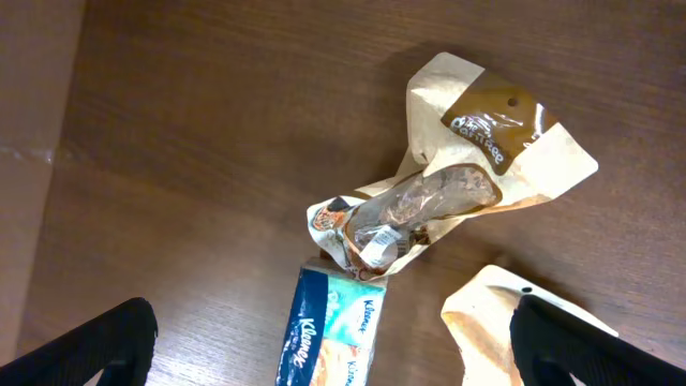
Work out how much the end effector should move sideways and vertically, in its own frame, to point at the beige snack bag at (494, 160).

The gripper should go 0.122 m to the right and 0.026 m down.

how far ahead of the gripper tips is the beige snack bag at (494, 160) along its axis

About 0.192 m, forward only.

